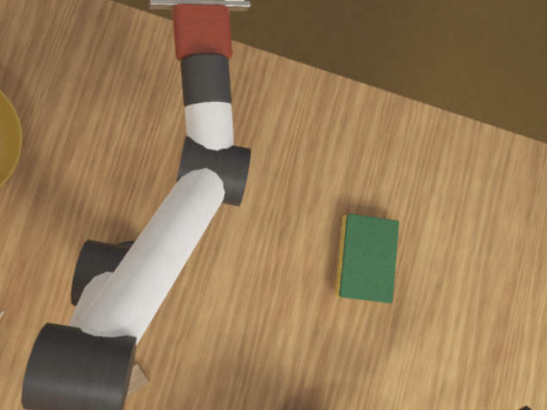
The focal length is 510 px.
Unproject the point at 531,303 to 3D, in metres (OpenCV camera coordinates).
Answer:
(0.363, 0.139, 0.741)

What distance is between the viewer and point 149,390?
0.637 metres

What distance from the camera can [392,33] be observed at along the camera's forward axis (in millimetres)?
1527

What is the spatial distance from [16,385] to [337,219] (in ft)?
1.524

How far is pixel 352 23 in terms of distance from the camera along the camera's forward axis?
1.508 meters

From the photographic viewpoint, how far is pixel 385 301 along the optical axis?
2.227 feet

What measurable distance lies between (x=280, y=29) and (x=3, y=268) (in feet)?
3.585

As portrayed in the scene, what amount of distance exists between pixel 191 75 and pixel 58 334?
28.5 cm

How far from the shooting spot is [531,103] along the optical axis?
5.182 ft

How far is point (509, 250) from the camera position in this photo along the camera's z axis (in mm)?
745

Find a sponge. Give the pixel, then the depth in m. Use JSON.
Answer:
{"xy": [367, 258], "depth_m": 0.681}

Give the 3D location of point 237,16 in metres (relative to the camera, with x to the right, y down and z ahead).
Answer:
(-0.104, -0.543, 1.449)

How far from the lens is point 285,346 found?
2.211 ft

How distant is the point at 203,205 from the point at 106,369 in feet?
0.594

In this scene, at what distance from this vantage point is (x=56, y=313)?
62.8cm
